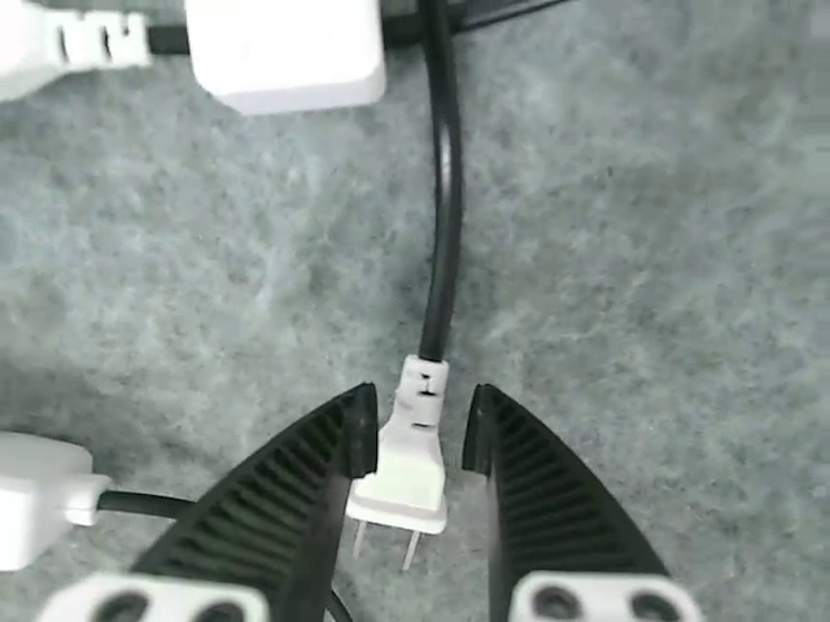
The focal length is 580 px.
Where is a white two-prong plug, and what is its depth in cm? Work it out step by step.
Location: (402, 495)
Opposite edges: (393, 527), (432, 361)
Apparent size = √((432 - 393)² + (527 - 361)²) = 171 px
Physical size ≈ 4.0 cm
Distance from the camera = focal length · physical size / apparent size = 580 · 4.0 / 171 = 13.6 cm
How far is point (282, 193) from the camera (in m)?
0.122
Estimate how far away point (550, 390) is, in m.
0.136
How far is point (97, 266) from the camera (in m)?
0.126
